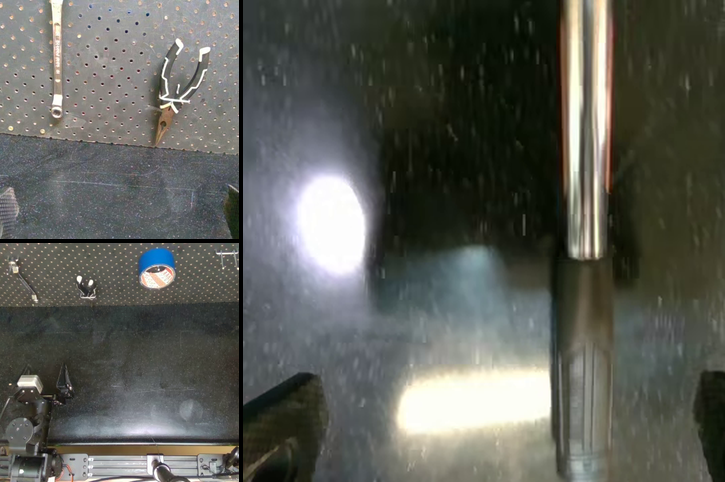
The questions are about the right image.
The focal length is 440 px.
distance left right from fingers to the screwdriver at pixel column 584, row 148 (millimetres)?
16 right

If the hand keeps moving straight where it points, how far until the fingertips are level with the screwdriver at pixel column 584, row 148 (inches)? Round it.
1

